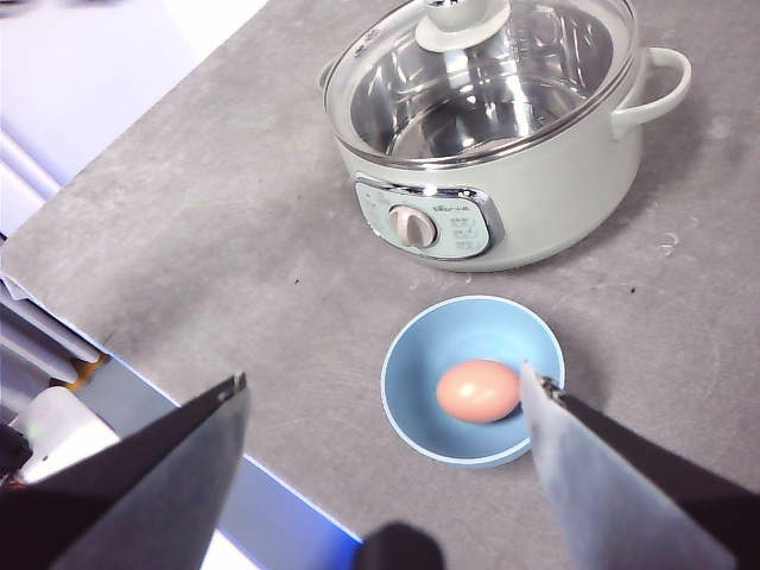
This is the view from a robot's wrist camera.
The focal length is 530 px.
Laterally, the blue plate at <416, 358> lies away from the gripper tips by 0.020m right.
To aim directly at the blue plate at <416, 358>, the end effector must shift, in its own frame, down.
